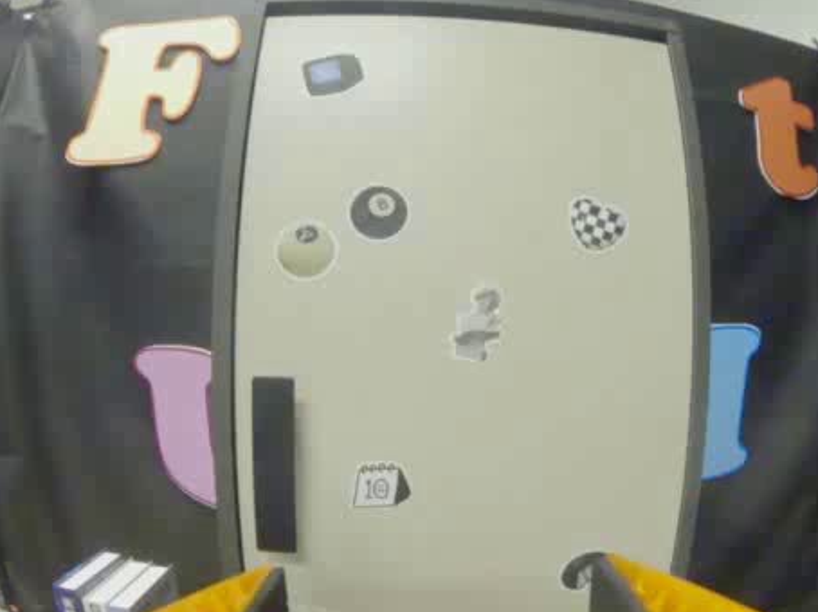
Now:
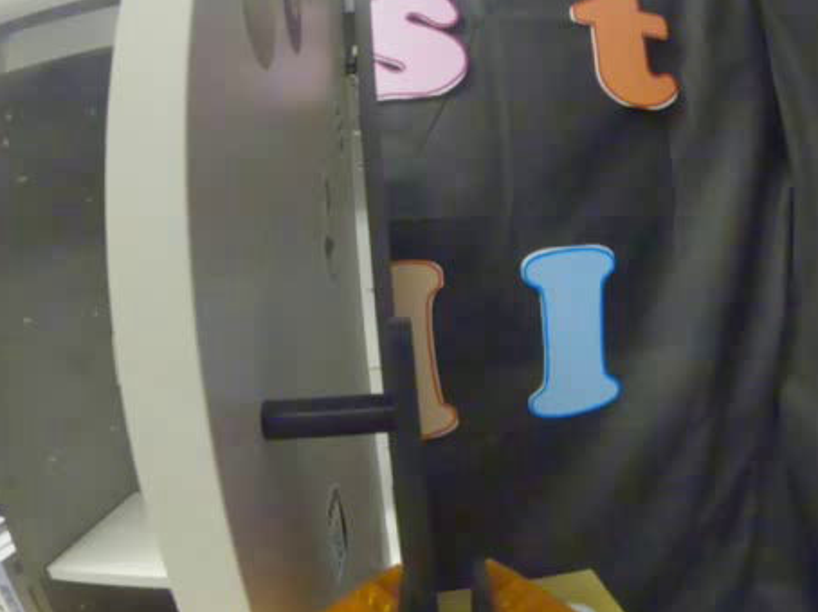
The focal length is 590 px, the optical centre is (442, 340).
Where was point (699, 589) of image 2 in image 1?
out of view
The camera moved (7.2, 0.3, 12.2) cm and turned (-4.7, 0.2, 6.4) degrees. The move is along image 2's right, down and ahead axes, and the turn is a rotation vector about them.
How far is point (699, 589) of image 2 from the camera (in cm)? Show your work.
In image 1: out of view, so can't triangulate
Estimated depth ≈ 41.1 cm
